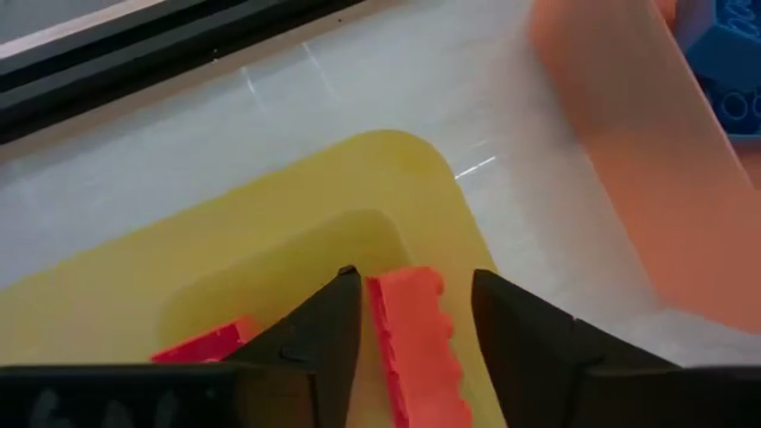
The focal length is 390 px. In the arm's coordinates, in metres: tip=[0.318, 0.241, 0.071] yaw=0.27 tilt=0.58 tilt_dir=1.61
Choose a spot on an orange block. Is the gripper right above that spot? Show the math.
Orange block: at (409, 345)
Where the gripper would land: (409, 286)
Error right in the picture ≈ 0.000 m
Error up in the picture ≈ -0.018 m
Picture right, in the arm's axes = (cos(yaw), sin(yaw)) = (cos(0.27), sin(0.27)) = (0.964, 0.267)
Picture up, in the arm's axes = (-sin(yaw), cos(yaw)) = (-0.267, 0.964)
Move = error right * picture right + error up * picture up = 0.000 * (0.964, 0.267) + (-0.018) * (-0.267, 0.964) = (0.005, -0.017) m
Target = tip + move = (0.318, 0.241) + (0.005, -0.017) = (0.323, 0.224) m
Length of the move = sqrt(0.005^2 + (-0.017)^2) = 0.018 m
Lined up (within 0.02 m)? 0.018 < 0.02, so yes
